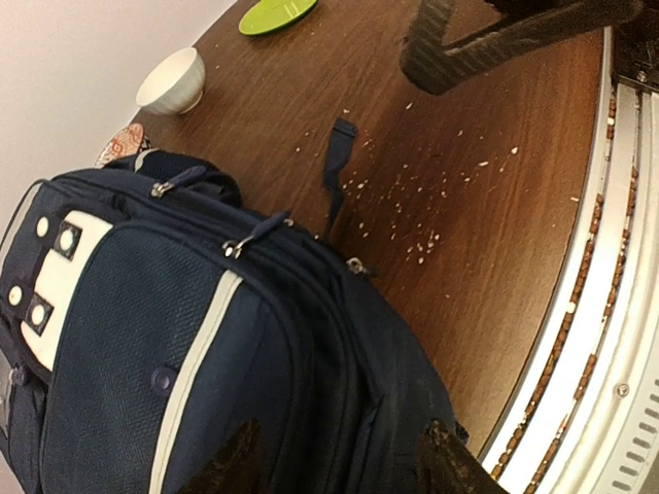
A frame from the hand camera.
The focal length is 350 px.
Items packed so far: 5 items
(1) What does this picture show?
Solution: A dark blue backpack with white trim lies on a brown wooden surface scattered with small pale bits, with a white bowl and a green round item behind it and a pale metal strip with slots along the right.
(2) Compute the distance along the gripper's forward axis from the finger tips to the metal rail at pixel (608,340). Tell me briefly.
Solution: 9.2 centimeters along the approach axis.
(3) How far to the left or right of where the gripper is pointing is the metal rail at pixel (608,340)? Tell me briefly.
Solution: Roughly 19.4 centimeters to the right.
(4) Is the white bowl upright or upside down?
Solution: Upright
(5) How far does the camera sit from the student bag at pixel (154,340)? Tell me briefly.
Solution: That's 16.1 centimeters.
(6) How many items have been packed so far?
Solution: 5 items
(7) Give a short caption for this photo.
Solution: A navy backpack rests on a crumb-strewn wooden table.
